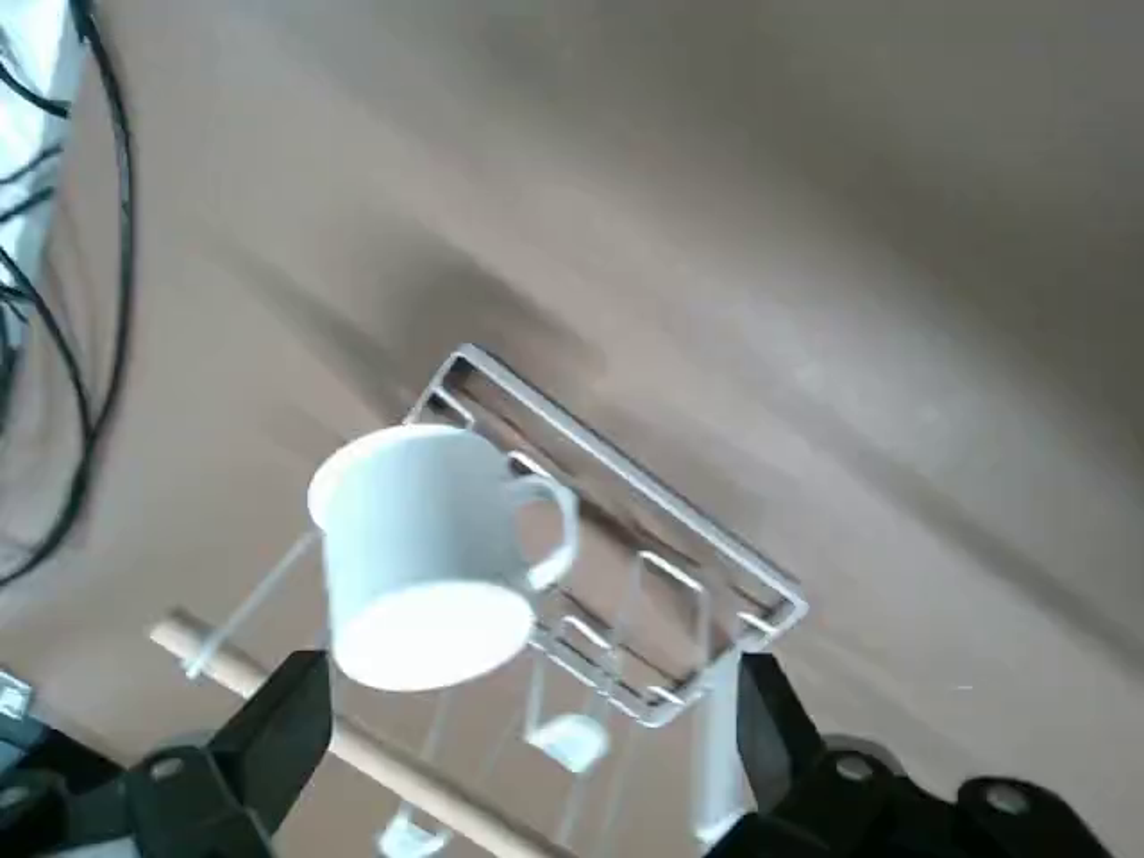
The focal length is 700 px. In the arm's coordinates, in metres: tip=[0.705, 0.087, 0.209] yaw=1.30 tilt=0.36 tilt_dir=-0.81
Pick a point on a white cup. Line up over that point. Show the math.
White cup: at (429, 558)
Spot straight below the gripper: (643, 369)
Error right in the image ≈ -0.047 m
Error up in the image ≈ -0.011 m
Image right, in the arm's axes = (cos(yaw), sin(yaw)) = (cos(1.30), sin(1.30)) = (0.267, 0.964)
Image up, in the arm's axes = (-sin(yaw), cos(yaw)) = (-0.964, 0.267)
Move = error right × image right + error up × image up = -0.047 × (0.267, 0.964) + (-0.011) × (-0.964, 0.267) = (-0.002, -0.048) m
Target = tip + move = (0.705, 0.087) + (-0.002, -0.048) = (0.703, 0.039) m
Distance to move = √((-0.002)² + (-0.048)²) = 0.048 m
Lined up already (within 0.02 m)? 0.048 ≥ 0.02, so no
